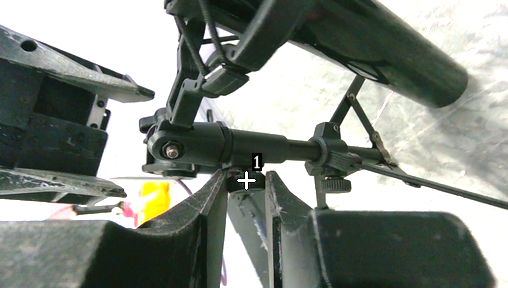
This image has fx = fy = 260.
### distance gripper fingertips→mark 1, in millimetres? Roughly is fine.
roughly 10 mm

